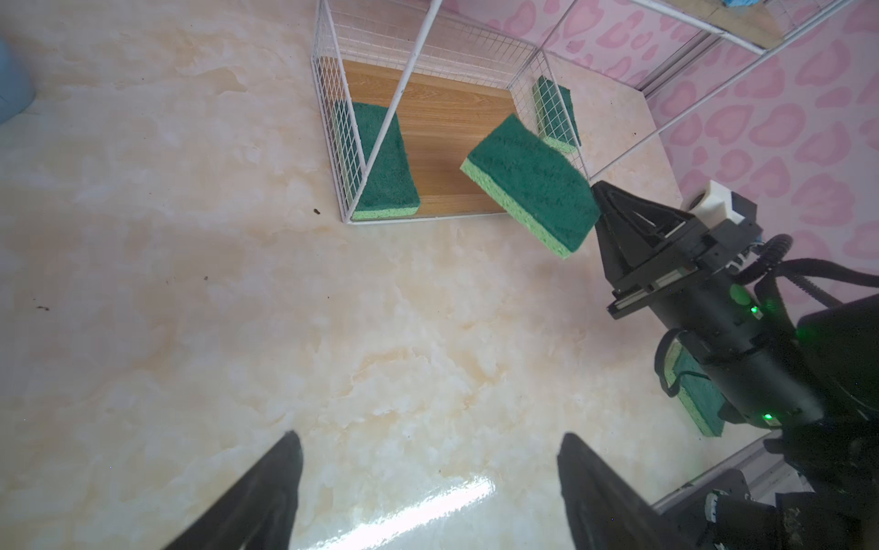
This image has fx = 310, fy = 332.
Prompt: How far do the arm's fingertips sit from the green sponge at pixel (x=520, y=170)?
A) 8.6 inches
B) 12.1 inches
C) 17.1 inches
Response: A)

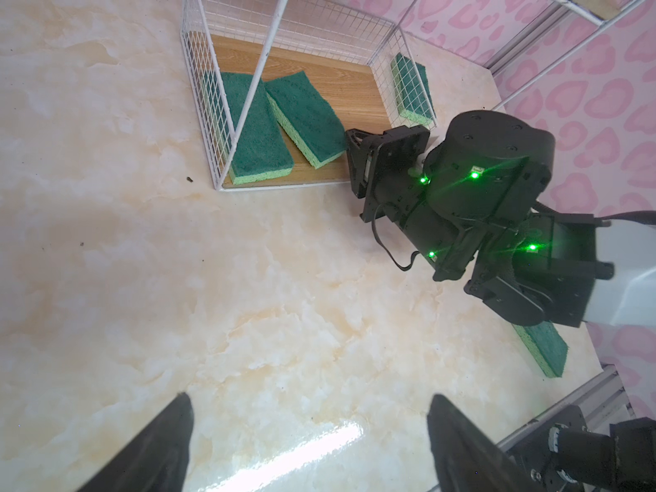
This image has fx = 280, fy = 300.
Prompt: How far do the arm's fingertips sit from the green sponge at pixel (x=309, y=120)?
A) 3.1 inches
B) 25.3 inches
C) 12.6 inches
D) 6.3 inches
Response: C)

